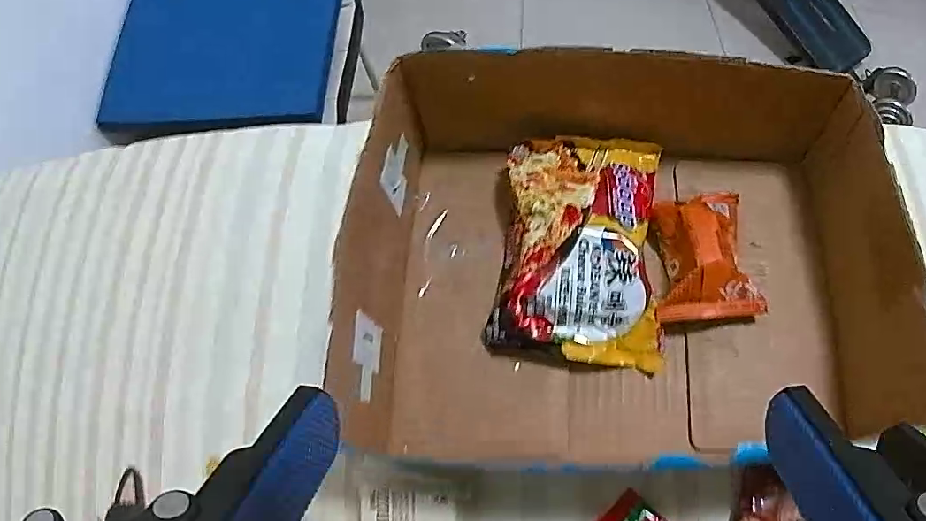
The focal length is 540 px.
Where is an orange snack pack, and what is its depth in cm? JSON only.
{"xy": [701, 262], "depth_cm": 33.7}
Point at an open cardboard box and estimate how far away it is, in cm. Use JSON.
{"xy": [891, 271], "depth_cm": 29.4}
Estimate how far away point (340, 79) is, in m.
0.86
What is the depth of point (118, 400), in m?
0.34
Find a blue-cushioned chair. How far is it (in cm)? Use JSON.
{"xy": [228, 49], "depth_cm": 75.9}
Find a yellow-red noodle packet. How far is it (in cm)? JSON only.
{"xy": [582, 271], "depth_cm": 33.9}
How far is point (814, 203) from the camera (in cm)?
39.1
